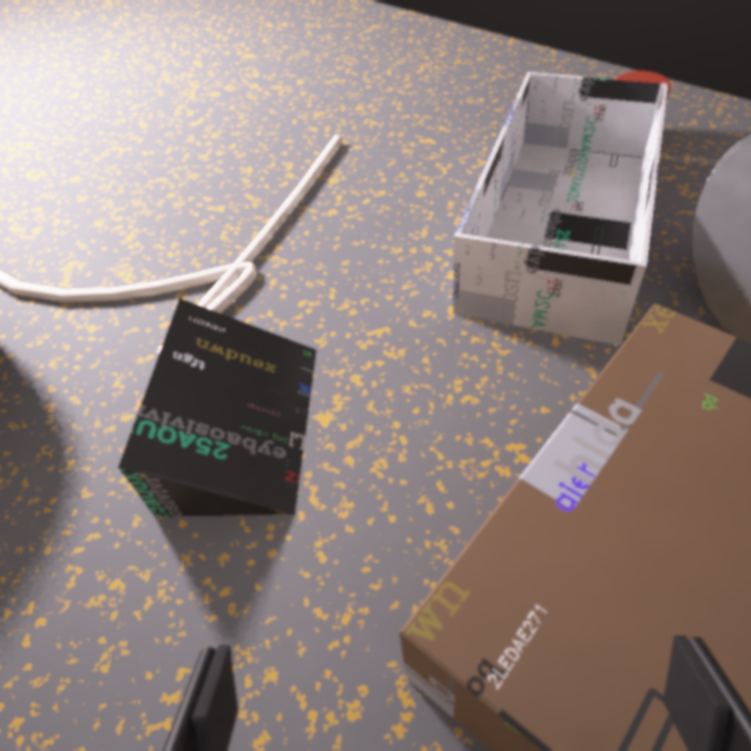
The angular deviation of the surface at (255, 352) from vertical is 57 deg.
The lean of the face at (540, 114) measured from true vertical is 0 deg.
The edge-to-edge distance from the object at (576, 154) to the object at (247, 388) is 6 centimetres.
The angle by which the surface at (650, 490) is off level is 0 deg.
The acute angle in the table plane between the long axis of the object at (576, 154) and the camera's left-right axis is 70 deg.
